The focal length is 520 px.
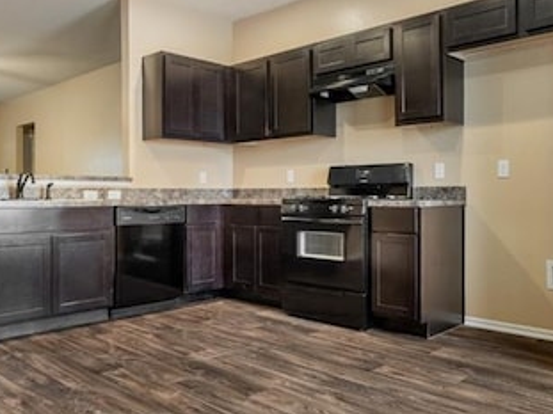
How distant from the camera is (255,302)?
4632 millimetres

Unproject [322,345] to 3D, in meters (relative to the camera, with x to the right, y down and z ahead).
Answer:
(0.30, 0.89, 3.30)

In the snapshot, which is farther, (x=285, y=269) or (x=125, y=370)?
(x=285, y=269)

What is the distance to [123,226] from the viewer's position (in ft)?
13.6

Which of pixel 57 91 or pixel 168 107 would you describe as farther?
pixel 57 91

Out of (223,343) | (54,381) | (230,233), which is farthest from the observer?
(230,233)

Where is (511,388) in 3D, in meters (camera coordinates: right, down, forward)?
(1.16, 0.90, 2.53)

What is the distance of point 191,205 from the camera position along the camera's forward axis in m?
4.60

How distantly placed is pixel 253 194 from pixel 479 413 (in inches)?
133

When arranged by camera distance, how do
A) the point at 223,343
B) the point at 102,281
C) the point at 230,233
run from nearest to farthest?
the point at 223,343, the point at 102,281, the point at 230,233

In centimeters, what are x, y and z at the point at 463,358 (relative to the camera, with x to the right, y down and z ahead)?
(110, 89, 302)

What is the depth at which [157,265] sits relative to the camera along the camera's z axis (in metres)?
4.34

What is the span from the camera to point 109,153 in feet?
24.2

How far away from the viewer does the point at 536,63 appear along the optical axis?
11.1 feet

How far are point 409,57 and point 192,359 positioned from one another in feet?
8.32

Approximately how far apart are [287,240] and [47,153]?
20.5ft

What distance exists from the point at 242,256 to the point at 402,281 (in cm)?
167

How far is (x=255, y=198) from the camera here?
5.23 meters

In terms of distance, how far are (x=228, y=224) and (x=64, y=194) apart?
1421mm

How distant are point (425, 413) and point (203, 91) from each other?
11.6 ft

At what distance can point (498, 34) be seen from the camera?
3.25 meters

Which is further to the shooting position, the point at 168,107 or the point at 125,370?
the point at 168,107

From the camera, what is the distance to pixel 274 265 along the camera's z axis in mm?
4381
